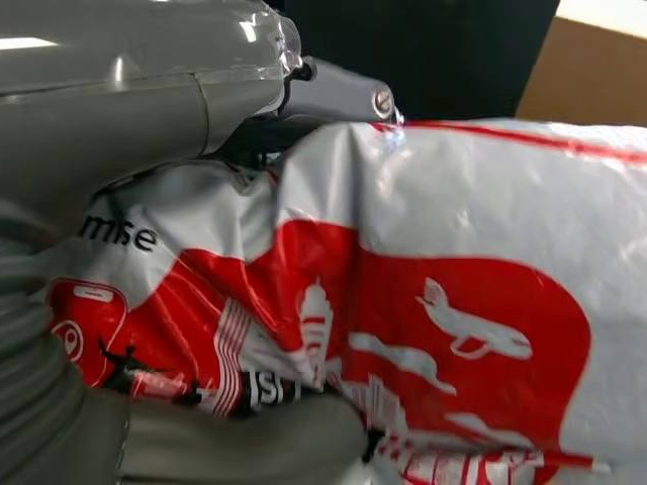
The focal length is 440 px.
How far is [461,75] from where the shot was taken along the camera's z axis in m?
0.235

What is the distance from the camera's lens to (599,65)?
255 mm

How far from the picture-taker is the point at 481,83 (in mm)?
232

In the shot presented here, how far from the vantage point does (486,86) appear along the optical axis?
0.762 feet

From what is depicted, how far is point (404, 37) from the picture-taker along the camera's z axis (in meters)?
0.237

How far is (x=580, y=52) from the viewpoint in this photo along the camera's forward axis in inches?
9.96

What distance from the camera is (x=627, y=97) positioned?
0.260 m

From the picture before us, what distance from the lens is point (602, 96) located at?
0.866ft

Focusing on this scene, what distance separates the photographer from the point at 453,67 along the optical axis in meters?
0.234

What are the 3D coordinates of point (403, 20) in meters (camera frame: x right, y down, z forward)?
(0.044, -0.120, 0.232)
